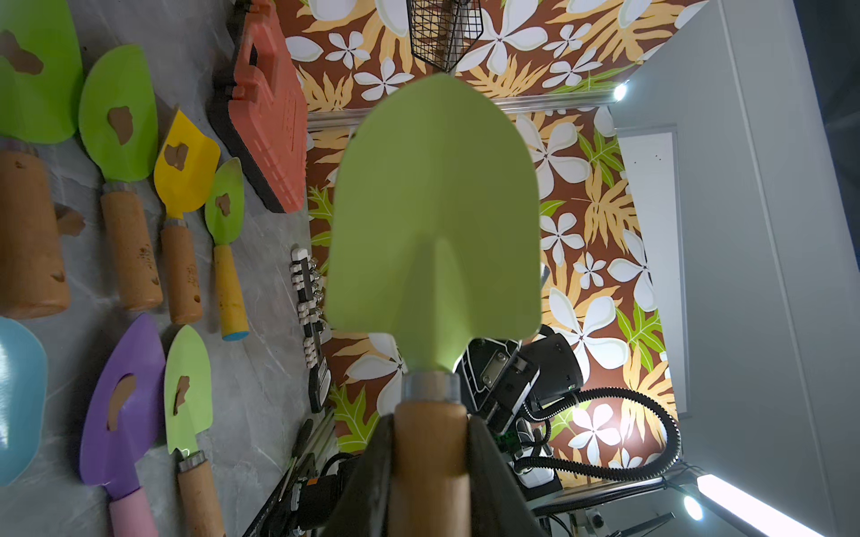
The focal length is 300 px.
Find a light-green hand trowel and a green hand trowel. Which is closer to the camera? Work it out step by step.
Light-green hand trowel: pixel (434, 258), depth ~ 10.0 cm
Green hand trowel: pixel (118, 118), depth ~ 23.3 cm
Depths: 10.0 < 23.3
Closer to the camera: light-green hand trowel
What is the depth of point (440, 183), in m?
0.107
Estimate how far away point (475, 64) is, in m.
0.738
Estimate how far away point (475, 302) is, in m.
0.100
